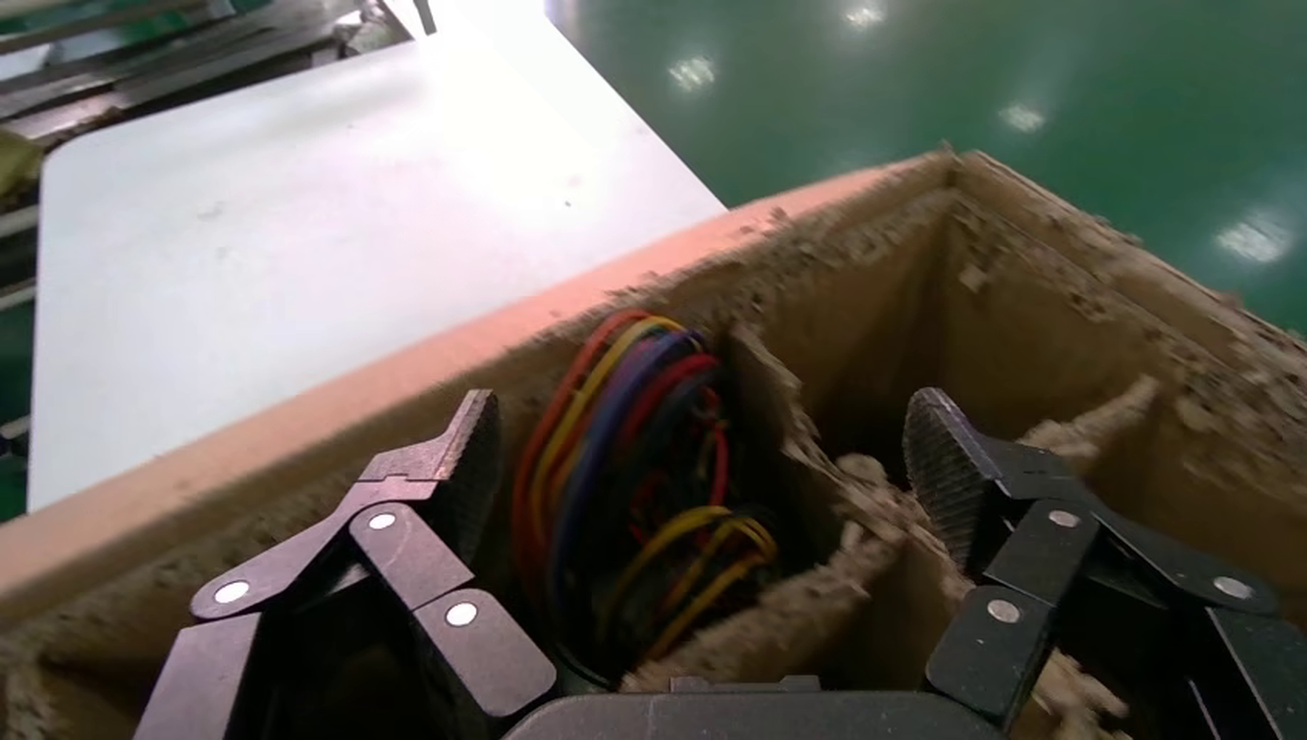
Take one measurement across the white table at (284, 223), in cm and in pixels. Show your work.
Actual size ≈ 58.4 cm
Endpoints: (34, 332), (607, 84)
Size in pixels = √((607 − 34)² + (332 − 84)²) = 624 px
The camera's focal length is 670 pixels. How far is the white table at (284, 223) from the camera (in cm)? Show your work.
Depth = focal length × actual size ÷ size in pixels = 670 × 58.4 ÷ 624 = 62.7 cm
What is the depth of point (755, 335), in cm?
21.3
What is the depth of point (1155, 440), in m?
0.19
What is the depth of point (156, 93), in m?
1.31
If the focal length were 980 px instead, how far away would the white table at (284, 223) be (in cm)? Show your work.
Depth = focal length × actual size ÷ size in pixels = 980 × 58.4 ÷ 624 = 91.7 cm
